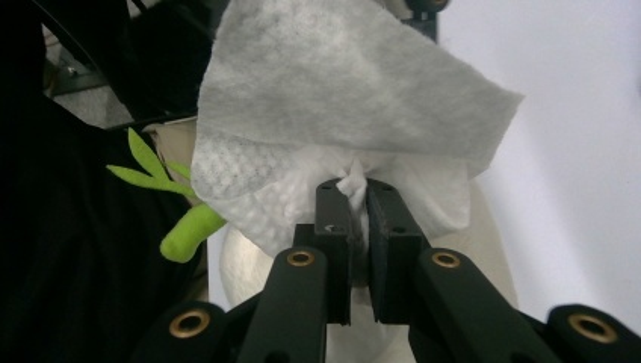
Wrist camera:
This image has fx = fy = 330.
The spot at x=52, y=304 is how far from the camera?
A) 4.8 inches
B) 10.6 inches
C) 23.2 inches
B)
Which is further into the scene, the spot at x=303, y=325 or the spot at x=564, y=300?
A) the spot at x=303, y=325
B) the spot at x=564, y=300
B)
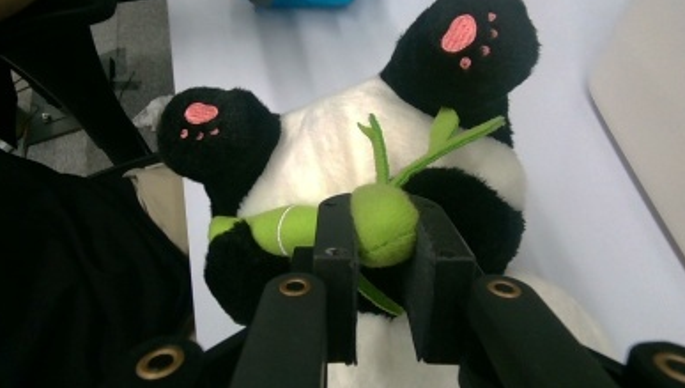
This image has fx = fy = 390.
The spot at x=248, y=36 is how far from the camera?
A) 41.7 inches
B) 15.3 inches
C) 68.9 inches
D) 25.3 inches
B)
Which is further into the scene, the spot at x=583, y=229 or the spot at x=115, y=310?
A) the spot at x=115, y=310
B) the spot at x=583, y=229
A)
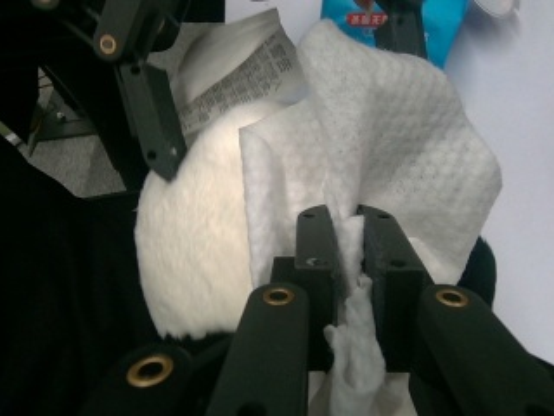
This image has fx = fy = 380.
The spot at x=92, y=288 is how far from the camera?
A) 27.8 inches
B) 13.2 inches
B)
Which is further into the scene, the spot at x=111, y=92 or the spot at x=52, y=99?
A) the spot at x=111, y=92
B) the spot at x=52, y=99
B)
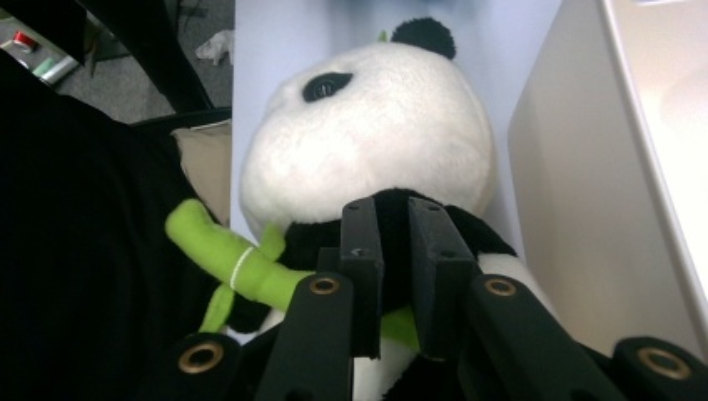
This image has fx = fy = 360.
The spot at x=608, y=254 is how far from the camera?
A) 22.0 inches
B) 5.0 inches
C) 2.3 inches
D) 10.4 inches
B)
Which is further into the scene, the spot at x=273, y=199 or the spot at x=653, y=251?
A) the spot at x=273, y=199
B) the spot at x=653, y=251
A)
